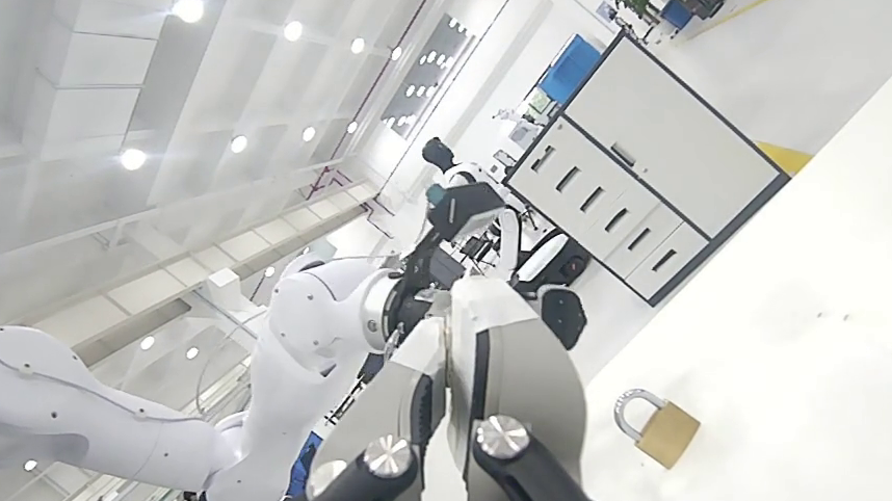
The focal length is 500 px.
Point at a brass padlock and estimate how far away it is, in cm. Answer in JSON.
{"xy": [669, 431], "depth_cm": 38.4}
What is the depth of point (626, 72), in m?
2.16
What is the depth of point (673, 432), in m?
0.38
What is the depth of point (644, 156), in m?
2.26
